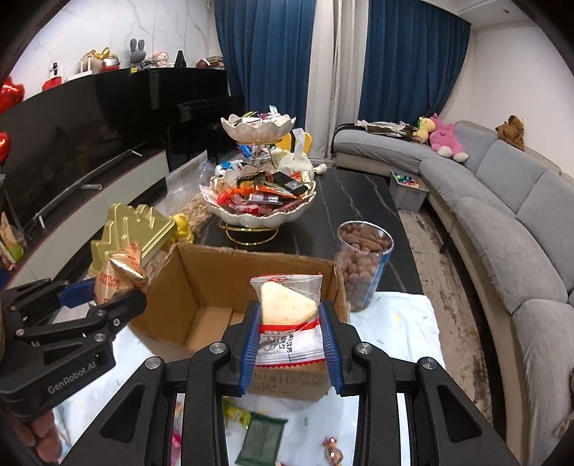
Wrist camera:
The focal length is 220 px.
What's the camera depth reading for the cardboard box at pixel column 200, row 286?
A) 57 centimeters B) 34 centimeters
B
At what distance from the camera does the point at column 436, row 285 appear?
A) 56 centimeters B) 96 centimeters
B
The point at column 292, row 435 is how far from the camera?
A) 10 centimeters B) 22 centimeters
B
